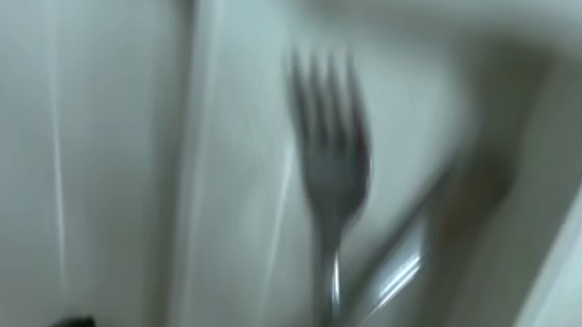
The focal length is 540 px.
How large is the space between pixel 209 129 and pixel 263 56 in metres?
0.033

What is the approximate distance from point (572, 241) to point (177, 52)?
0.500 feet

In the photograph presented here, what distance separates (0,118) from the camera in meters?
0.215

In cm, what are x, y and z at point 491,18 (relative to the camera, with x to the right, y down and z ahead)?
(6.0, -4.3, 15.2)

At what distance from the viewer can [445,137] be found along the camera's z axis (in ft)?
0.566

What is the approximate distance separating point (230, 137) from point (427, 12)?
7.3cm

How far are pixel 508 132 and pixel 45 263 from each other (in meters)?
0.218

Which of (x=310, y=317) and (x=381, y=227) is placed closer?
(x=381, y=227)

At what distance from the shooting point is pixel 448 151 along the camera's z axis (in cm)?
17.4

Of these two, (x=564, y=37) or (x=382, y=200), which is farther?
(x=382, y=200)

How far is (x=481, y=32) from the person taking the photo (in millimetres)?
155

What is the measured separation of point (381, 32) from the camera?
167mm

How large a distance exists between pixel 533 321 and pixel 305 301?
91 millimetres

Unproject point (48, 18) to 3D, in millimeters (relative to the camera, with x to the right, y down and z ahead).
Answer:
(-92, -55, 214)

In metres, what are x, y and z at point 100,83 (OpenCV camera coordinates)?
(-0.076, -0.032, 0.224)

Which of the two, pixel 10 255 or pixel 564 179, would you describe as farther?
pixel 10 255

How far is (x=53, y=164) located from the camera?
0.810 feet

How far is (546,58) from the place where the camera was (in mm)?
150

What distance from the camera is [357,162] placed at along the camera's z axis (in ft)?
0.621

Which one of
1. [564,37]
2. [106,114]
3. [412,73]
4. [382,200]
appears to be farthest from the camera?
[106,114]

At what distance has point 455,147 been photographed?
0.172 m

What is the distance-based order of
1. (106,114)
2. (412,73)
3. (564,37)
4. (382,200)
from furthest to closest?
(106,114)
(382,200)
(412,73)
(564,37)

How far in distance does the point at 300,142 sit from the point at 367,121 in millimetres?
27
